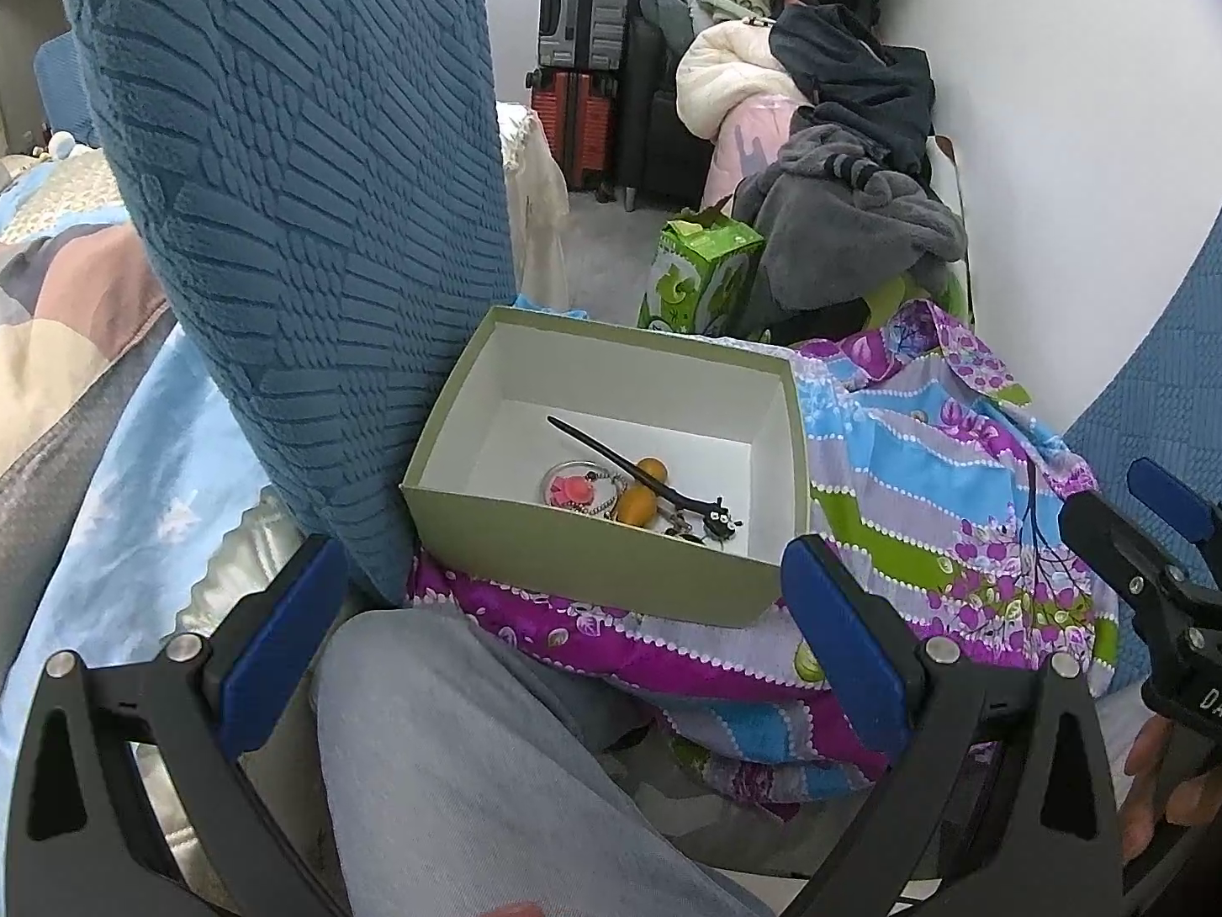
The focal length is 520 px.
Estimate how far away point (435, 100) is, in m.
0.306
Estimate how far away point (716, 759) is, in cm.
45.7
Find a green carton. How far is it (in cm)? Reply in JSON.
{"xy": [706, 254], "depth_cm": 80.4}
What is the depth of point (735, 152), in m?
1.030
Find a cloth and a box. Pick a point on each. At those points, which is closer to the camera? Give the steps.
Cloth: pixel (870, 87), depth ≈ 76.1 cm
Box: pixel (702, 406), depth ≈ 43.0 cm
Compare the depths: 43.0 < 76.1
Closer: box
